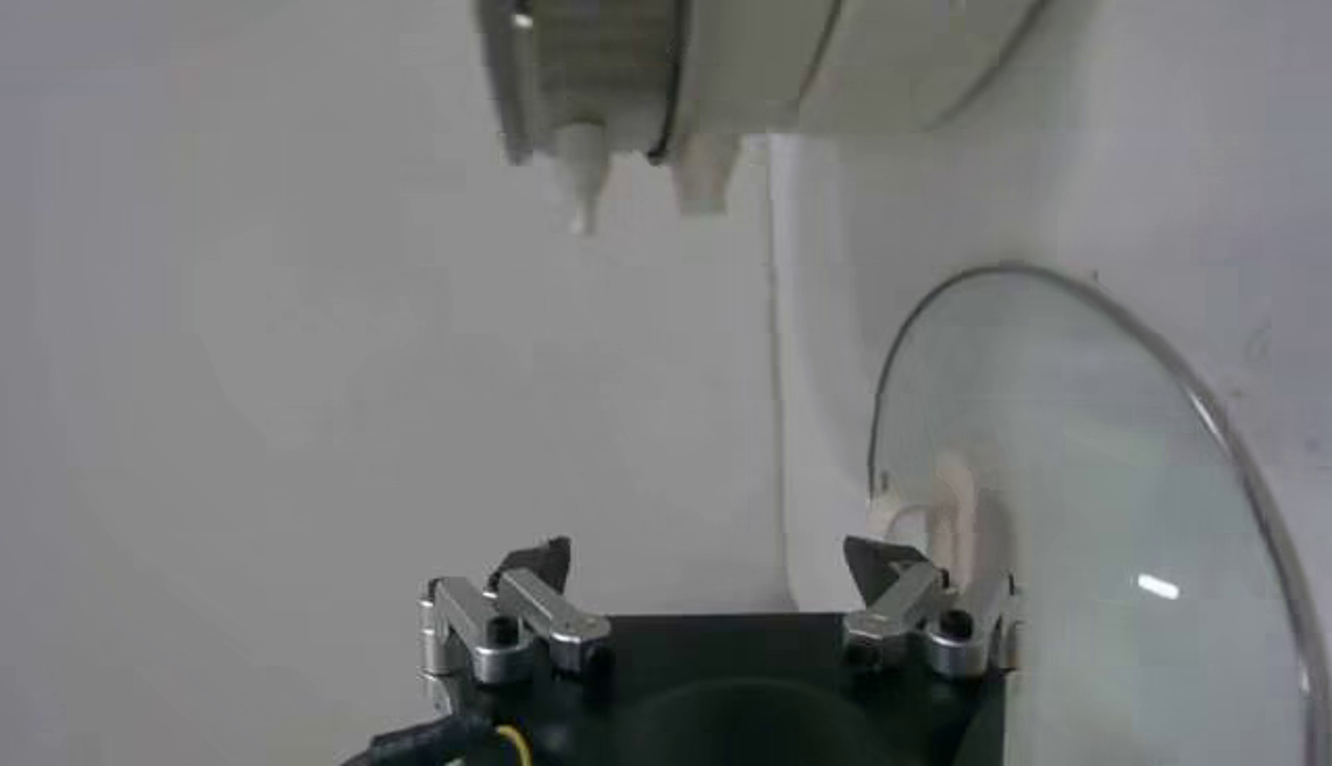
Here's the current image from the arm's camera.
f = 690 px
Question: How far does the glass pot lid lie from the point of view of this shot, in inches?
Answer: About 9.6 inches.

